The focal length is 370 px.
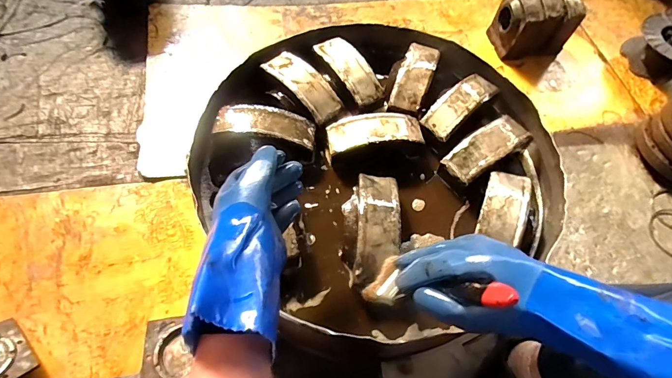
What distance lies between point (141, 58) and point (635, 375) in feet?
4.703

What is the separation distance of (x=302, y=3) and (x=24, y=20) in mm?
1036

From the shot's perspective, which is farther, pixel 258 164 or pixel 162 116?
pixel 162 116

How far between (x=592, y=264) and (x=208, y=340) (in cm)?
96.5

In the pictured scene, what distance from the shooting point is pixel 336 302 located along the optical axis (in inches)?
21.01

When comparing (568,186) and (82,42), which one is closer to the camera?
(568,186)

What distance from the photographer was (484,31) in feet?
4.423

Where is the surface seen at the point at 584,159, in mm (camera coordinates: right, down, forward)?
(686, -80, 1025)

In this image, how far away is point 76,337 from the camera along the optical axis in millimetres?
860

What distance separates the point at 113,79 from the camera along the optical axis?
4.013 feet

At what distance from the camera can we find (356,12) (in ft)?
4.588

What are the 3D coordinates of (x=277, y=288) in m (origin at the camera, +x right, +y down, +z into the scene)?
(-0.054, 0.091, 0.341)

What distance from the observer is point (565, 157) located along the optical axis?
1.039 metres

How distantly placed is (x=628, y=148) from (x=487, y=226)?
0.798m

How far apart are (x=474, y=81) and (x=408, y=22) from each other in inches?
32.45

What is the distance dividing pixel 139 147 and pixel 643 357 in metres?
1.152

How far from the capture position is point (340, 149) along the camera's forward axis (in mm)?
605

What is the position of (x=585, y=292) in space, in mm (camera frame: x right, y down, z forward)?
(220, 91, 327)

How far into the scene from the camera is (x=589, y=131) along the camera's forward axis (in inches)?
42.95

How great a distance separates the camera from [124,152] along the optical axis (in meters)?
1.077

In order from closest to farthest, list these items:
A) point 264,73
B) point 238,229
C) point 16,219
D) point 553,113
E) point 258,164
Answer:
1. point 238,229
2. point 258,164
3. point 264,73
4. point 16,219
5. point 553,113

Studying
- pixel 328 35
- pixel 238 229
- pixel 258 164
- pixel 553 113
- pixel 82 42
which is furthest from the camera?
pixel 82 42
